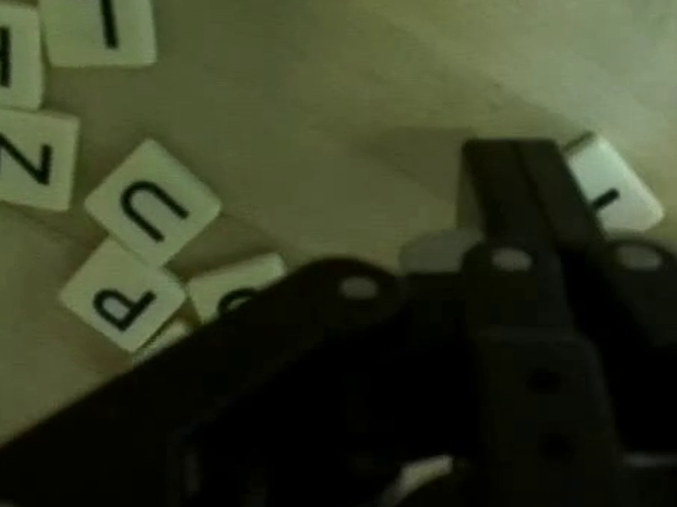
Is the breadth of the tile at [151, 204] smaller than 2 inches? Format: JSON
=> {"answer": true}
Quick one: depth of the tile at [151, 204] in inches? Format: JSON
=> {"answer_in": 7.7}
